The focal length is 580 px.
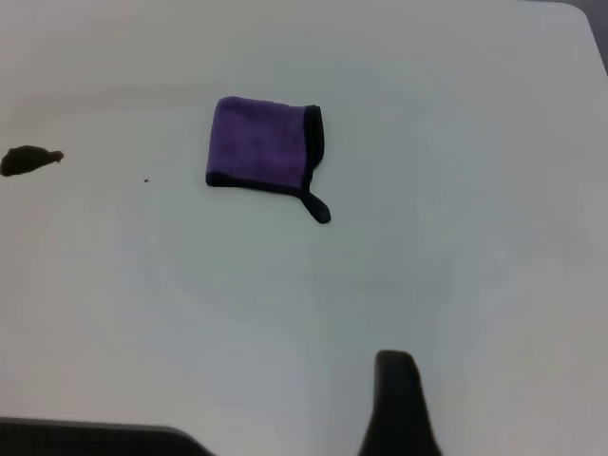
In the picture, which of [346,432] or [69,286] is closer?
[346,432]

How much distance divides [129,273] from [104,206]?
85mm

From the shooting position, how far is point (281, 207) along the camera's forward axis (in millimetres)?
584

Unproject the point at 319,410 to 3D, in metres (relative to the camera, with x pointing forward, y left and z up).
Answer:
(0.472, -0.017, -0.145)

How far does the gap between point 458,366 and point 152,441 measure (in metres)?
0.258

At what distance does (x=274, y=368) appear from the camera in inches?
19.36

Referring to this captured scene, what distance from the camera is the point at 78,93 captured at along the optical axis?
668 millimetres

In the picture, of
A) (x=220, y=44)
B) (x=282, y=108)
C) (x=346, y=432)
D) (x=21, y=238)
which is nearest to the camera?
(x=346, y=432)

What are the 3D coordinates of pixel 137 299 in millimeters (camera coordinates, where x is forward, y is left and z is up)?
(525, 146, -61)

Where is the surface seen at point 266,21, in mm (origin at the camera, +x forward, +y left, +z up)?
(744, 41, 271)

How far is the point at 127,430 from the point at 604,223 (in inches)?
19.02

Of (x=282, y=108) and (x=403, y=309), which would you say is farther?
(x=282, y=108)

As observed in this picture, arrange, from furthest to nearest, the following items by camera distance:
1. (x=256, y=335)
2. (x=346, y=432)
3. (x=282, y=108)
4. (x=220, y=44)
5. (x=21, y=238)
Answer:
(x=220, y=44) > (x=282, y=108) > (x=21, y=238) > (x=256, y=335) > (x=346, y=432)

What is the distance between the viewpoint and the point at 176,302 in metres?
0.524

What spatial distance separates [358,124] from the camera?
0.648 metres

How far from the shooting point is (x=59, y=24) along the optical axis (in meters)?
0.735

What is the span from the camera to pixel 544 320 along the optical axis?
0.520m

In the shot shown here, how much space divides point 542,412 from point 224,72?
1.618 feet

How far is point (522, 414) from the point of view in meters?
0.473

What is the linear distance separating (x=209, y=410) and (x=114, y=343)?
0.104m

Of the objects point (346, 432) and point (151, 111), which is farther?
point (151, 111)

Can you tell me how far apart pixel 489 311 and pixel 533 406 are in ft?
0.287

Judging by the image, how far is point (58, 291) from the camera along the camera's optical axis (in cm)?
52.9
